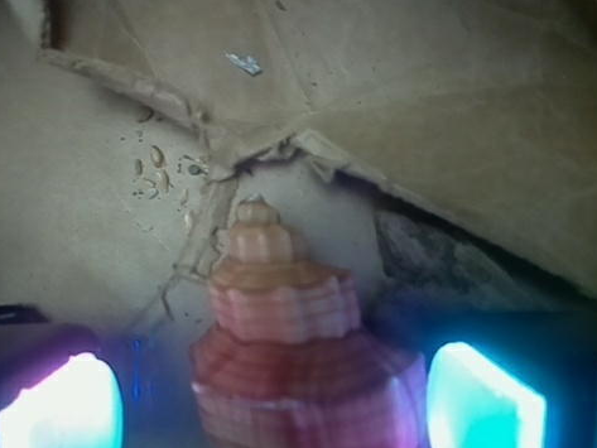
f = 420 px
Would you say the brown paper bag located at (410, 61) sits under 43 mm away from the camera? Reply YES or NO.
NO
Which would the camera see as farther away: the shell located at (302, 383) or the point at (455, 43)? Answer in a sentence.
It would be the point at (455, 43).
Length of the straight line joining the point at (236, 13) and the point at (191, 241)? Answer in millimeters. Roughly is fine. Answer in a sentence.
That's roughly 46 mm.
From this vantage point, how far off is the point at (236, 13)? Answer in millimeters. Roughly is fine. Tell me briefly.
Roughly 79 mm from the viewpoint.
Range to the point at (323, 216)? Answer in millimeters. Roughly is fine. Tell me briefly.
78 mm or so.
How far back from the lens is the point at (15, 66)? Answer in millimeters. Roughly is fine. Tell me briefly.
Roughly 74 mm.
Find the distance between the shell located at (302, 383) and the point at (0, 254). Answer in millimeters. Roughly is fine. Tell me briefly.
approx 58 mm
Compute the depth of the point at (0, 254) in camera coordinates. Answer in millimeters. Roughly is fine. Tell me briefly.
Looks like 70 mm.
